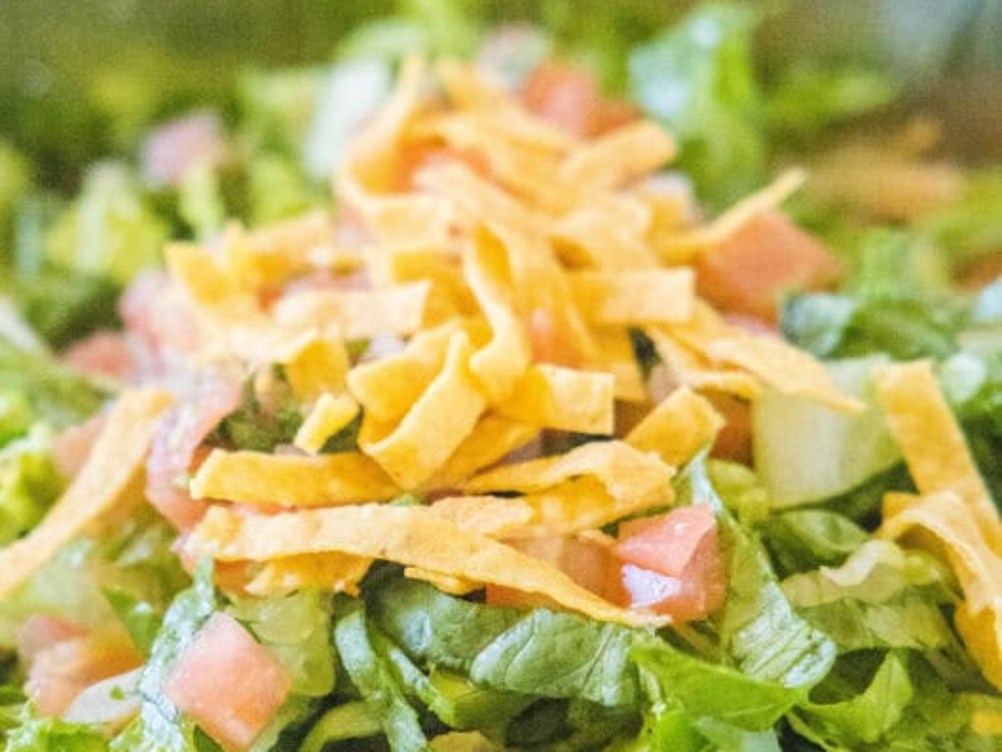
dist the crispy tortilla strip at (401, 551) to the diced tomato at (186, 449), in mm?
40
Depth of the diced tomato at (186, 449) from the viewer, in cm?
38.2
